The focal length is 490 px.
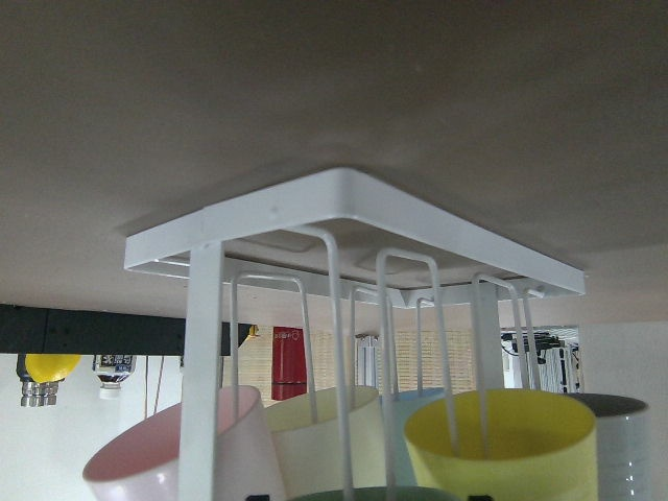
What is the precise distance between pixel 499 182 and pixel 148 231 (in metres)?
0.14

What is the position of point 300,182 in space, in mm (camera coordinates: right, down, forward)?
(-10, -21, 143)

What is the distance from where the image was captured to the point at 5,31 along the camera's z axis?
7.9 cm

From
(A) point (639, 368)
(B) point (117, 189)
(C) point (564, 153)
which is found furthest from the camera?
(A) point (639, 368)

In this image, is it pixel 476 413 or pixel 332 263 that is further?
pixel 476 413

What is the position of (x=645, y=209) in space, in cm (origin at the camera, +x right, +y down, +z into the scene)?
(11.1, -1.6, 17.3)

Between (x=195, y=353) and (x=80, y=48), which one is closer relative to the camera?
(x=80, y=48)

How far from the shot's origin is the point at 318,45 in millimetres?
83

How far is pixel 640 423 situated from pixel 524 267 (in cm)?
8.9

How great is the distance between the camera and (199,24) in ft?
0.26

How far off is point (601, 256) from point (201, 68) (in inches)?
9.25

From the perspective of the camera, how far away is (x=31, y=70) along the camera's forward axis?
0.296 feet

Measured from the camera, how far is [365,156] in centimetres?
12.9

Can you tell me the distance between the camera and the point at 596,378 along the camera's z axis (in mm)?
1208

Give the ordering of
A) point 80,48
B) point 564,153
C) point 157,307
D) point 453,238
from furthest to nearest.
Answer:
point 157,307 > point 453,238 > point 564,153 > point 80,48

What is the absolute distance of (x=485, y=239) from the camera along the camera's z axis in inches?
7.77

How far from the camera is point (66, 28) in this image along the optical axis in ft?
0.26

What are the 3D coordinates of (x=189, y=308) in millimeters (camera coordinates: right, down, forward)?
(-51, 19, 172)

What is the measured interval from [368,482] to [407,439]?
0.04 metres

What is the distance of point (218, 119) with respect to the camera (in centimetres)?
10.9

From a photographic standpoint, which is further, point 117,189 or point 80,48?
point 117,189

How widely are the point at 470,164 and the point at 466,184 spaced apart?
16mm

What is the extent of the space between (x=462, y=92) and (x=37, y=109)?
0.09 m
